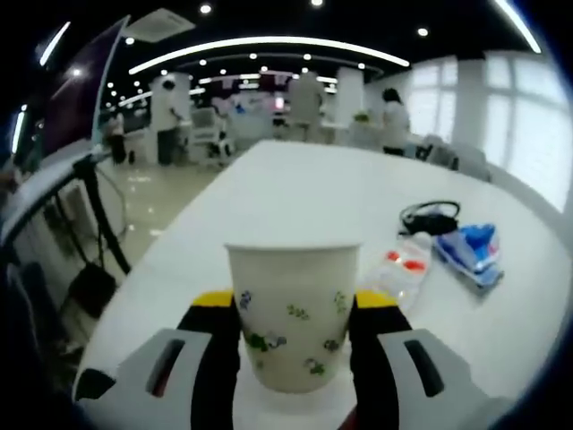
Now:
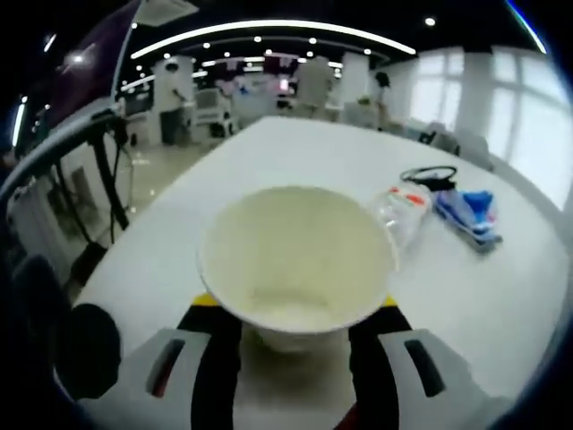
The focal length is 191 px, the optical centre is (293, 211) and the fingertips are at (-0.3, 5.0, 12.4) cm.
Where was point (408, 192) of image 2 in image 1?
[408, 256]
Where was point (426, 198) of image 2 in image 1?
[426, 255]
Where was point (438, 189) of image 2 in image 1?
[439, 233]
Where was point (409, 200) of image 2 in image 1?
[412, 266]
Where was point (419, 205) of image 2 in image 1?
[419, 269]
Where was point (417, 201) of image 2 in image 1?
[417, 266]
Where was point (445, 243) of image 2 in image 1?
[445, 291]
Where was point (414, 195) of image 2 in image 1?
[414, 260]
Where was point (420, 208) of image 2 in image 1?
[423, 273]
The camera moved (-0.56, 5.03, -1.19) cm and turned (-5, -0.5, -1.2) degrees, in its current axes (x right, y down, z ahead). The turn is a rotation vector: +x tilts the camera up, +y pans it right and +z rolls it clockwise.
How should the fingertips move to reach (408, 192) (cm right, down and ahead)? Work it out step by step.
Match in image 1: (408, 256)
Lens distortion: too large to triangulate
Estimated depth ≈ 16.7 cm
Right of the camera ≈ 11.7 cm
Down from the camera ≈ -2.0 cm
Offset = (right, down, depth) - fingertips = (11.7, -2.0, 16.7) - (-0.3, 5.0, 12.4) = (12.0, -7.0, 4.3) cm
Would closing now pinch that exact spot? no
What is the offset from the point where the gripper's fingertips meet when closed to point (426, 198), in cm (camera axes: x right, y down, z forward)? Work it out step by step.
Match in image 1: (426, 255)
Lens distortion: too large to triangulate
Estimated depth ≈ 17.0 cm
Right of the camera ≈ 14.5 cm
Down from the camera ≈ -1.4 cm
Offset = (right, down, depth) - fingertips = (14.5, -1.4, 17.0) - (-0.3, 5.0, 12.4) = (14.8, -6.4, 4.6) cm
Would closing now pinch that exact spot? no
